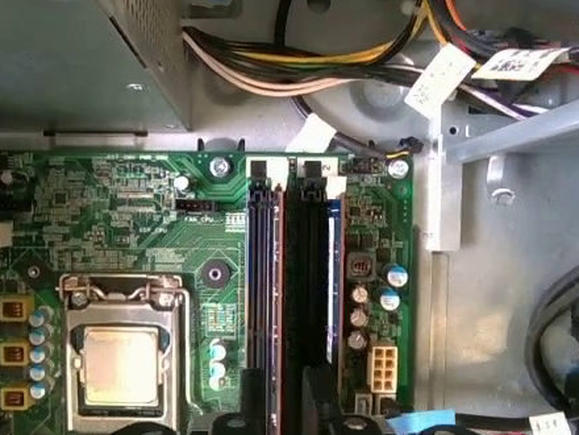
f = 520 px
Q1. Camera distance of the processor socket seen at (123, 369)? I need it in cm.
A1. 20.3 cm

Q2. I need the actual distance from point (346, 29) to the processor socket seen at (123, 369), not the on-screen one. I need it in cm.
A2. 16.9 cm

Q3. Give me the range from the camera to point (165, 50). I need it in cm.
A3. 15.5 cm

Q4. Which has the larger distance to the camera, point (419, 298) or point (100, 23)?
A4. Point (419, 298)

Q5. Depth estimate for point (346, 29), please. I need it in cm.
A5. 22.5 cm

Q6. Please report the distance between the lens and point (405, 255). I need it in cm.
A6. 21.7 cm

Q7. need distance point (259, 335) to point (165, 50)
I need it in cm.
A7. 11.1 cm

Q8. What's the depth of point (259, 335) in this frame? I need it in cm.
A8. 20.4 cm

